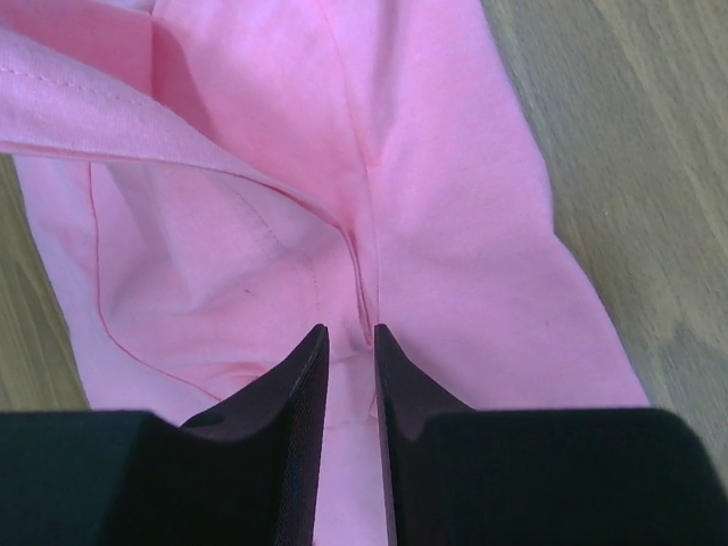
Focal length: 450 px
Question: Find the shirt and give the pixel.
Answer: (432, 182)

Question: What's the depth to point (637, 101)?
Answer: That's 151 mm.

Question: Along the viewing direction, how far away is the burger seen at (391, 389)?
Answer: I'd need a view that shows the burger, and this one doesn't.

